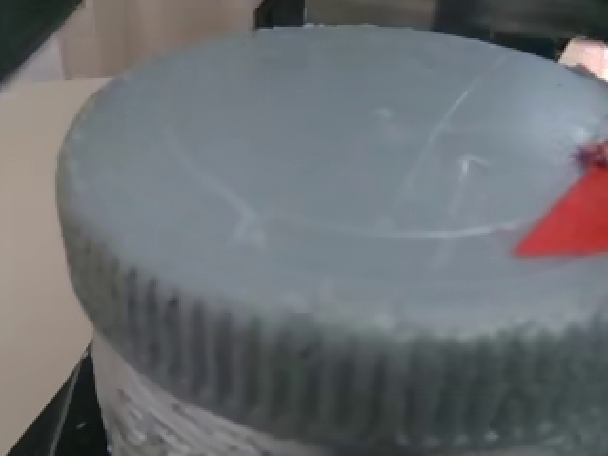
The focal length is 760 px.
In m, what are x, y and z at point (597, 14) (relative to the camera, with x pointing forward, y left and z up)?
(0.088, -0.033, 0.024)

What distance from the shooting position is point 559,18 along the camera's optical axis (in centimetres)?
9.0

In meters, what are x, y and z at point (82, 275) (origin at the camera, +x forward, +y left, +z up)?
(0.053, 0.016, -0.003)

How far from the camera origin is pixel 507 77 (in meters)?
0.066

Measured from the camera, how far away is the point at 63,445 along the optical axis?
2.55 inches

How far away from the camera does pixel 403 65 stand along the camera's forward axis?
0.066 metres

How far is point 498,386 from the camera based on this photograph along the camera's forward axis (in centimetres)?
4.9

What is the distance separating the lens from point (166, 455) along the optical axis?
53 mm

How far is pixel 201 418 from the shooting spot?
0.051m

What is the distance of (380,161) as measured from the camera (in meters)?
0.057
